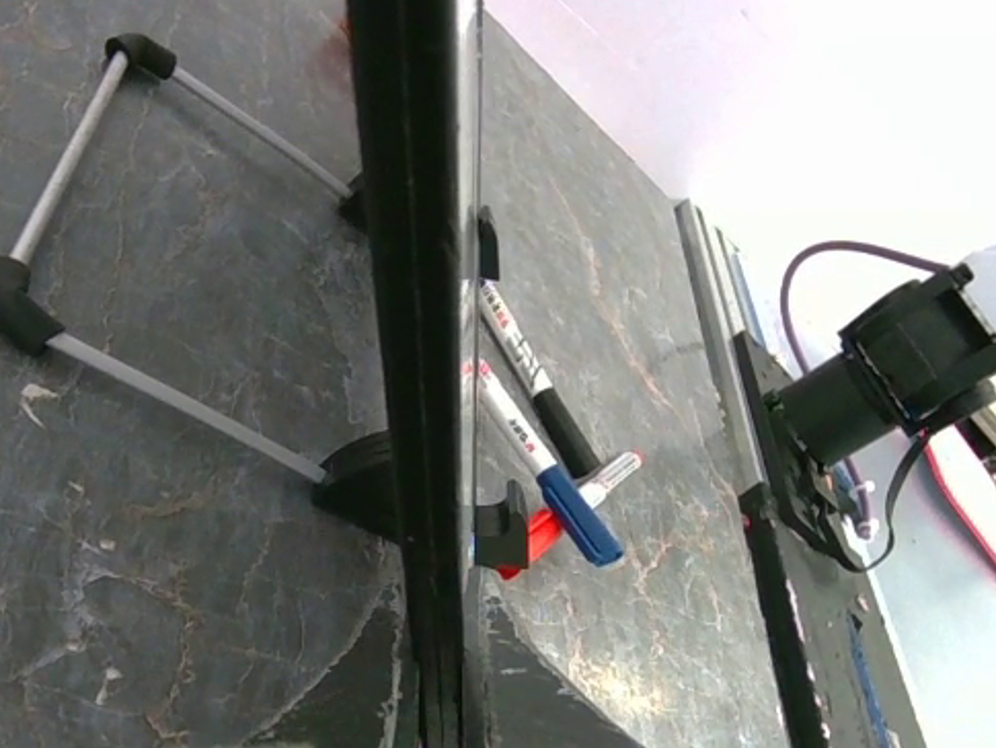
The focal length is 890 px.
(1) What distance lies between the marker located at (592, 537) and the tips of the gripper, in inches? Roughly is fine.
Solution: 7 in.
